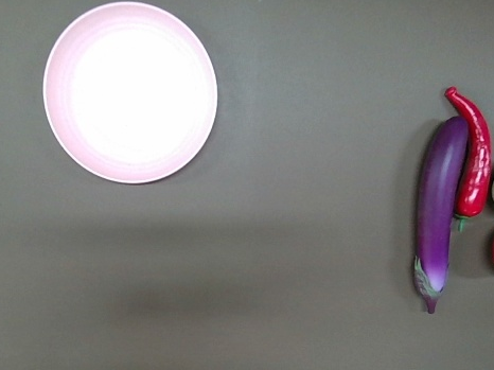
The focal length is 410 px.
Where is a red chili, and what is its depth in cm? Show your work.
Position in the image: (474, 185)
Opposite edges: (466, 97), (476, 215)
Size in the image = sqrt((476 - 466)^2 + (215 - 97)^2) = 118 px
Physical size: about 14.3 cm
Depth = focal length * physical size / size in the image = 410 * 14.3 / 118 = 49.7 cm
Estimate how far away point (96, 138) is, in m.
0.488
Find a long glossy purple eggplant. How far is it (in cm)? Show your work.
Position in the image: (443, 163)
Opposite edges: (423, 297), (450, 118)
Size in the image = sqrt((450 - 423)^2 + (297 - 118)^2) = 181 px
Physical size: about 22.6 cm
Depth = focal length * physical size / size in the image = 410 * 22.6 / 181 = 51.2 cm
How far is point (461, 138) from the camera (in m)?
0.484
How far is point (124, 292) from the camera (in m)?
0.538
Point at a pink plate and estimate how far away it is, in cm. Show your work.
Position in the image: (129, 78)
Opposite edges: (130, 2), (130, 182)
Size in the image = 182 - 2 = 180 px
Physical size: about 19.8 cm
Depth = focal length * physical size / size in the image = 410 * 19.8 / 180 = 45.1 cm
